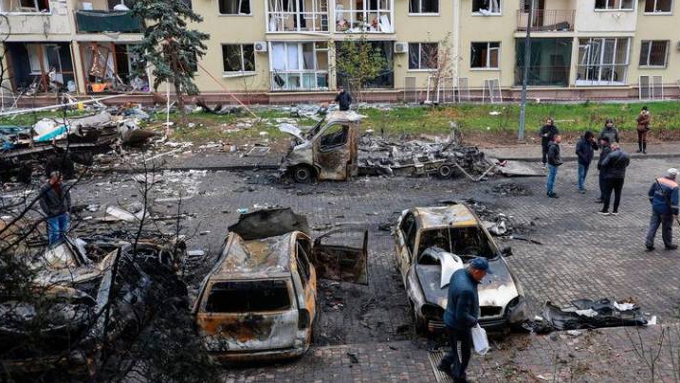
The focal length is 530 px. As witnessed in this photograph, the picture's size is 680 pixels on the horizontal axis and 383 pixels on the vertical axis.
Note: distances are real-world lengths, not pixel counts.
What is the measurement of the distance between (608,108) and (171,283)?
25.1 metres

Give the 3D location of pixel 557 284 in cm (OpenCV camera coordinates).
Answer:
(344, 148, 830)

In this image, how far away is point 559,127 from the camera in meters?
20.9

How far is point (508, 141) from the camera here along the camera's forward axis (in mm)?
19130

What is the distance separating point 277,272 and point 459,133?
38.6 feet

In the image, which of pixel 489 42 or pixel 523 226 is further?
pixel 489 42

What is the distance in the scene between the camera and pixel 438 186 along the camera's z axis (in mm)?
14428

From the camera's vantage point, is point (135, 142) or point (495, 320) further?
point (135, 142)

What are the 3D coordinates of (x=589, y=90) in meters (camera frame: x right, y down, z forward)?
(13.54, -5.48, 28.45)

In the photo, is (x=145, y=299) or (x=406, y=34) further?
(x=406, y=34)

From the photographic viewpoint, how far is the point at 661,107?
2525cm

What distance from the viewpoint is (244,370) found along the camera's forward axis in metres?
6.33

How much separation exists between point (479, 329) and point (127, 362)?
12.3ft

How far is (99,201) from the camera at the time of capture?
1361cm

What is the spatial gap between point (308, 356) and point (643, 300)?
4.99m

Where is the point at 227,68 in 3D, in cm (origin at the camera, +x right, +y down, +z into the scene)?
(-608, -662, 2836)

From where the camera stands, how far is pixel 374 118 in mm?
23173

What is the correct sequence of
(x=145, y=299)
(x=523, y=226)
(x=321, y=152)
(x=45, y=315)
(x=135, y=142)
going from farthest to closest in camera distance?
(x=135, y=142) → (x=321, y=152) → (x=523, y=226) → (x=145, y=299) → (x=45, y=315)

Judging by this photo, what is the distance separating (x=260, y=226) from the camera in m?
8.31

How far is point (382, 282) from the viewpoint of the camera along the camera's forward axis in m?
8.72

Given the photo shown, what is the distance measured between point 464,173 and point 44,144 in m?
12.4

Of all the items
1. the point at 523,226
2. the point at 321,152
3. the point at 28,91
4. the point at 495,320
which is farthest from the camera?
the point at 28,91

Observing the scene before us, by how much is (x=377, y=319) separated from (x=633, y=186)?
10.0 meters
